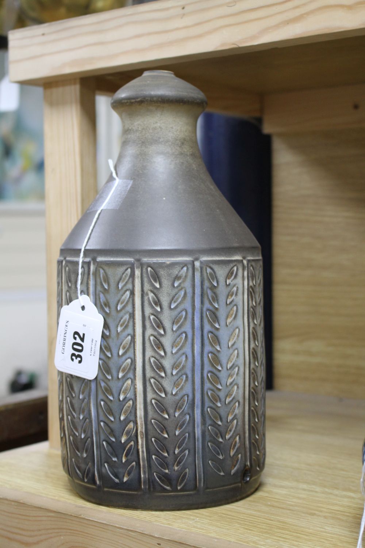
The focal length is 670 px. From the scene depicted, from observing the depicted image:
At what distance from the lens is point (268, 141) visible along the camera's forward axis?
1.28m

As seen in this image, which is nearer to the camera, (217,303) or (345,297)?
(217,303)

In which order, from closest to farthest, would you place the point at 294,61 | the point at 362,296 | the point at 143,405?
the point at 143,405, the point at 294,61, the point at 362,296

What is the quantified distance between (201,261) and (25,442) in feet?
2.28

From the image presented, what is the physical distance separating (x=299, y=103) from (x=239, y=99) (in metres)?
0.11

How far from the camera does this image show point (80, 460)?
2.22 ft

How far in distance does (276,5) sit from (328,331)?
71 cm

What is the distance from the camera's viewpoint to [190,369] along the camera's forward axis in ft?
2.08

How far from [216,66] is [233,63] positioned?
0.03 metres

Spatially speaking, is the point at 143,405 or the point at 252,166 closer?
the point at 143,405

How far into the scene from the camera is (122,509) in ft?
2.13

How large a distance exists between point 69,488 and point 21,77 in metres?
0.50

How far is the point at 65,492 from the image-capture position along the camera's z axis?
712mm

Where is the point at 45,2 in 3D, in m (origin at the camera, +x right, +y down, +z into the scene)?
(-0.22, -0.43, 1.06)

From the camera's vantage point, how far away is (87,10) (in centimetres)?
106

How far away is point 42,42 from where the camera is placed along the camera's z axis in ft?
2.70

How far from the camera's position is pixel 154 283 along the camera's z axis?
625mm

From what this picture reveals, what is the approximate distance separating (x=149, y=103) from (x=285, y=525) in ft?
1.40

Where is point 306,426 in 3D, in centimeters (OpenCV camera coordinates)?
(18, 22, 99)

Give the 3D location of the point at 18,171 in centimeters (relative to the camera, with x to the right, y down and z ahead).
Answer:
(-60, -38, 246)

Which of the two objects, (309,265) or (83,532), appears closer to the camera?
(83,532)

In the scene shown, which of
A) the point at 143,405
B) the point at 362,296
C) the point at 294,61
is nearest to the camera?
the point at 143,405

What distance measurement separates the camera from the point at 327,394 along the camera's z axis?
123cm
